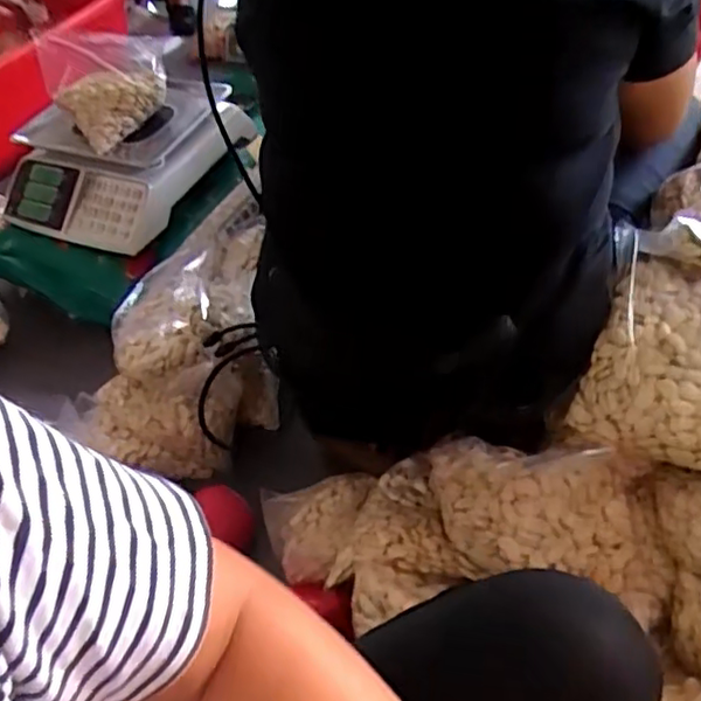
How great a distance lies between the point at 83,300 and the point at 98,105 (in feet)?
1.042

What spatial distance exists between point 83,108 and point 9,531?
1.053 meters

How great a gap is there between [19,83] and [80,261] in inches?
15.14

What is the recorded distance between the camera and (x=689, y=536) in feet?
2.102

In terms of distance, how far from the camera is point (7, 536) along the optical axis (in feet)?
0.818

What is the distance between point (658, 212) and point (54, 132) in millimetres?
1047

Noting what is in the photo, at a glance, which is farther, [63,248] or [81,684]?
[63,248]

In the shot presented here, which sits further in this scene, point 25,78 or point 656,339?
point 25,78

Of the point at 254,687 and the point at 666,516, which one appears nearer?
the point at 254,687

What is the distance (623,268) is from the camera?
28.57 inches

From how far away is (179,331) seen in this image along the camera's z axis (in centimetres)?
94.0

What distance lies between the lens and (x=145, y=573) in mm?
307

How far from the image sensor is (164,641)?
1.026 ft

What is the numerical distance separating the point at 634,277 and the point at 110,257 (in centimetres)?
82.0

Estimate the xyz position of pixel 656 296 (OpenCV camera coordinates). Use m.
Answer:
(0.297, -0.053, 0.696)

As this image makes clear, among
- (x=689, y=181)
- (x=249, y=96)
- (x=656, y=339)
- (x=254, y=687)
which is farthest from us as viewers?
(x=249, y=96)

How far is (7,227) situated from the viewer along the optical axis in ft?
4.110

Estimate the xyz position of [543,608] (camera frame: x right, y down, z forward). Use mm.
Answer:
(108, 143, 403)

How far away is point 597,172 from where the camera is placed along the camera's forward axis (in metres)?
0.665

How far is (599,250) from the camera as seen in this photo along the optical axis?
0.683 meters

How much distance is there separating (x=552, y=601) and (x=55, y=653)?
10.19 inches

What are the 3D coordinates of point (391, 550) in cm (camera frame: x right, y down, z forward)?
(4.2, 20.2, 73.3)

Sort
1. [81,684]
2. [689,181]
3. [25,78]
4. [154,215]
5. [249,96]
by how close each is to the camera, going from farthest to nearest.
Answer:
[249,96] → [25,78] → [154,215] → [689,181] → [81,684]
